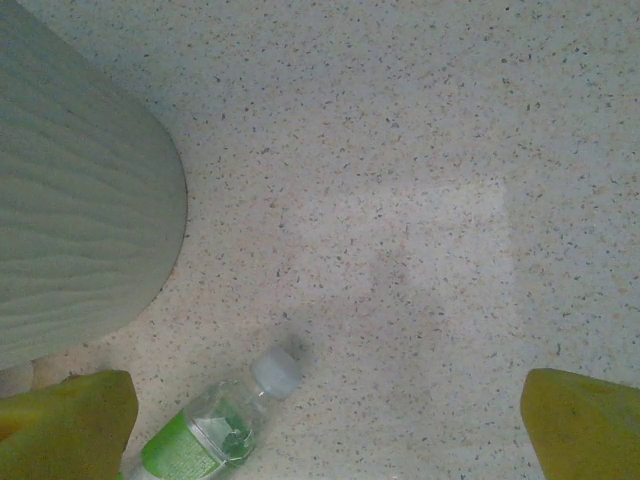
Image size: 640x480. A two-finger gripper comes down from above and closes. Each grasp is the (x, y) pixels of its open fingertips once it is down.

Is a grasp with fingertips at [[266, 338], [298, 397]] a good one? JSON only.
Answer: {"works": true}

